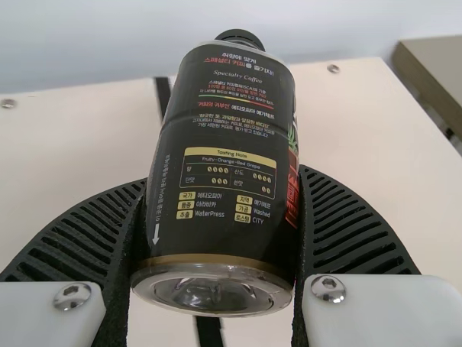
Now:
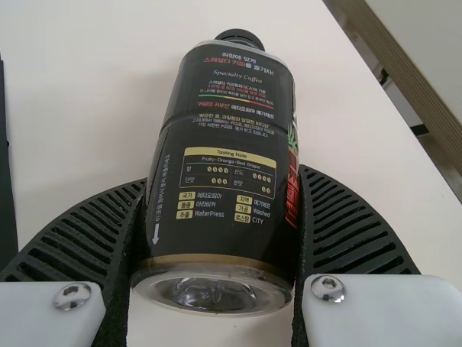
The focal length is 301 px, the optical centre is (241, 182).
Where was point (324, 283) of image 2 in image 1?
on the gripper
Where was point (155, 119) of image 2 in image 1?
hidden
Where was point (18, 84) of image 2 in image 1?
hidden
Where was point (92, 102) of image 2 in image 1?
hidden
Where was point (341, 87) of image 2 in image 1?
[429, 162]
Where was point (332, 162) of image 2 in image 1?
[428, 226]
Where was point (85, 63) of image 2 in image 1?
hidden
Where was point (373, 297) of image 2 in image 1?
on the gripper
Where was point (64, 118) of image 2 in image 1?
hidden
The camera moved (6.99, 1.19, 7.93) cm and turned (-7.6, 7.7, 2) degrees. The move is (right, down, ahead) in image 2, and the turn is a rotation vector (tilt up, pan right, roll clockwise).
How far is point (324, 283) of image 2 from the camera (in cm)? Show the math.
Match in image 1: it moves with the camera, so can't triangulate
Depth ≈ 6.7 cm
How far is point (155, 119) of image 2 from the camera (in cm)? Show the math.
Match in image 1: hidden, so can't triangulate
Depth ≈ 21.6 cm
